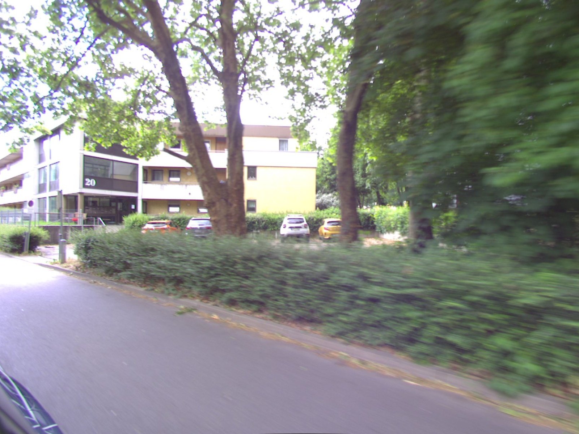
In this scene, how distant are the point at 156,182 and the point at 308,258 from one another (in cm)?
3074

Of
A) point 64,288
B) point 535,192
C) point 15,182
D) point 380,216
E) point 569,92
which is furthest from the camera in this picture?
point 15,182

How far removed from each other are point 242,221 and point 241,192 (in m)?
0.70

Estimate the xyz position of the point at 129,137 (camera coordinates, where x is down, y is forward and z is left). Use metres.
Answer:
(-3.19, 15.31, 6.60)

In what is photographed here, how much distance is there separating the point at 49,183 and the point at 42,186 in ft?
8.69

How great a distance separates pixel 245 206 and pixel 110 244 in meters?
3.41

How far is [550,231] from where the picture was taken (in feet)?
12.0

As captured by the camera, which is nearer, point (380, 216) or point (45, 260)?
point (45, 260)

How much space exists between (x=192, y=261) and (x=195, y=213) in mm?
27406

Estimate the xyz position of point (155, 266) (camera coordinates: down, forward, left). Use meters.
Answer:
(0.96, 7.35, 2.66)

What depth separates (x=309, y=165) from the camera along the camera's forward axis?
30237 mm

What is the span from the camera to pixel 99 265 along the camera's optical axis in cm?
1059

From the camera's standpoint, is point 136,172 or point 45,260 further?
point 136,172

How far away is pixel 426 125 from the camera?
5506 mm

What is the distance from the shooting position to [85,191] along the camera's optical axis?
2751cm

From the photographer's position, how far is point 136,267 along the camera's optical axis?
8.02 metres

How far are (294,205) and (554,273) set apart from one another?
1078 inches

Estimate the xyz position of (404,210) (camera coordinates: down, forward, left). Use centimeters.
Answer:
(-40, 2126, -688)

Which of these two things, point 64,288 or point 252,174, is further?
point 252,174

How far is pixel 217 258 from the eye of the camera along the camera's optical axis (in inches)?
227

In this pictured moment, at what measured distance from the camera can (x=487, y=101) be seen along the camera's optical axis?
294cm

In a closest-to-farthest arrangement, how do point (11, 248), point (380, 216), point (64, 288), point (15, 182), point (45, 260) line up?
point (64, 288) < point (45, 260) < point (11, 248) < point (380, 216) < point (15, 182)

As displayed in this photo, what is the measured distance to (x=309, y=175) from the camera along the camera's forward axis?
30.3 m
